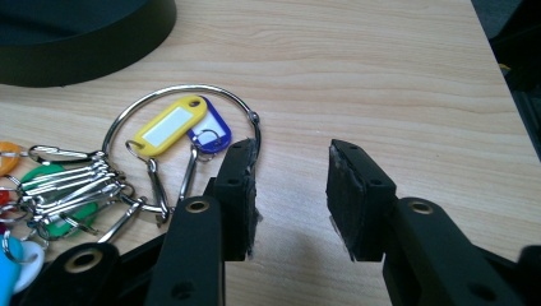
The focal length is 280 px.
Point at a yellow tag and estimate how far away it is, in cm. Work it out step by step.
Position in the image: (181, 116)
Endpoints: (138, 152), (202, 98)
Apparent size = √((202 − 138)² + (152 − 98)²) = 84 px
Real size ≈ 4.7 cm
Distance = focal length × real size ÷ apparent size = 280 × 4.7 ÷ 84 = 15.7 cm
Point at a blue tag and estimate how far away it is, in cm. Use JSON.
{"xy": [209, 134], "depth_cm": 15.2}
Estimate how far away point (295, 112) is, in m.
0.168
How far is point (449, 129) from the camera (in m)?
0.163
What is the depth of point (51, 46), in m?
0.156
